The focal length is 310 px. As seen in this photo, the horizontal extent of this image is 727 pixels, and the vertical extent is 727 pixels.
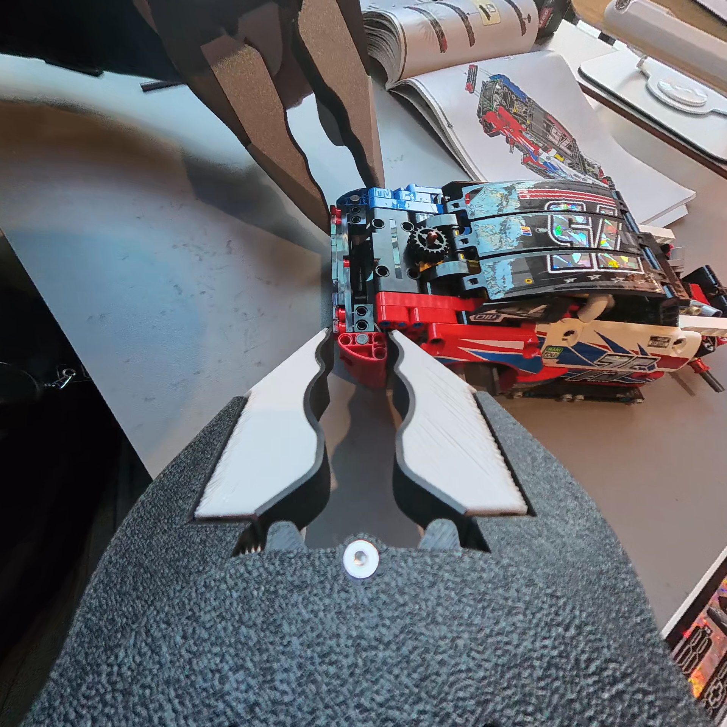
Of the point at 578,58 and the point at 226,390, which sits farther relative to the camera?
the point at 578,58

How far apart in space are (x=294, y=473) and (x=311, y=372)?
0.040m

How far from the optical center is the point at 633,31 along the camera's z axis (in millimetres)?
305

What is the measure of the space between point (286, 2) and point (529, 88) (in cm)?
28.5

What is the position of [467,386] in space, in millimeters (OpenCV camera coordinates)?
(34, 7, 99)

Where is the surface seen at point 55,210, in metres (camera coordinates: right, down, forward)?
(-0.205, -0.102, 0.203)

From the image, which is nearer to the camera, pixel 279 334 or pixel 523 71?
pixel 279 334

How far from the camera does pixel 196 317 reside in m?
0.184

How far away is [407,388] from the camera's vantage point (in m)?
0.100

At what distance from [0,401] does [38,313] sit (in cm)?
5.8

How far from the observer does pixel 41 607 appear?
0.182 m

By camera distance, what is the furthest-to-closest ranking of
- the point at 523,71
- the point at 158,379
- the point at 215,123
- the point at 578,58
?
1. the point at 578,58
2. the point at 523,71
3. the point at 215,123
4. the point at 158,379

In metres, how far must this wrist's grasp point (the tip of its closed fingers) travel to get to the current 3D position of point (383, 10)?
0.338

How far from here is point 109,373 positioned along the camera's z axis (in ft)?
0.536

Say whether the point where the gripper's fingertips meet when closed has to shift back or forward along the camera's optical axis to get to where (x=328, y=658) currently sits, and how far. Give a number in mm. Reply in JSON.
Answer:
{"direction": "back", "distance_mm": 112}

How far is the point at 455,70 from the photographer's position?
0.303 m

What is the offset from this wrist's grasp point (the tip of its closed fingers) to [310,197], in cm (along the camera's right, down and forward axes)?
(-3.0, -8.3, 2.6)

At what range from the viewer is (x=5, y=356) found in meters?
0.173

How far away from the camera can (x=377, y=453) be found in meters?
0.163

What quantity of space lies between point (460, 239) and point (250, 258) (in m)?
0.137

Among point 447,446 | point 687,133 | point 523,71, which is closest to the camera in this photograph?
point 447,446

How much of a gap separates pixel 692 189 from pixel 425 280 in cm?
37.5

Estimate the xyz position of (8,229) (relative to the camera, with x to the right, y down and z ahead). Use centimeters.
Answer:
(-22.4, -8.5, 19.2)

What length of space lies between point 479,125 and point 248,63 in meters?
0.231

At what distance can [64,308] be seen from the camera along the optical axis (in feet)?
0.576

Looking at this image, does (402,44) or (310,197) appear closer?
(310,197)

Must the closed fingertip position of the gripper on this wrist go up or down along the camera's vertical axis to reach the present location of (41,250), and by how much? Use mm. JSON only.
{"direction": "up", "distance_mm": 56}
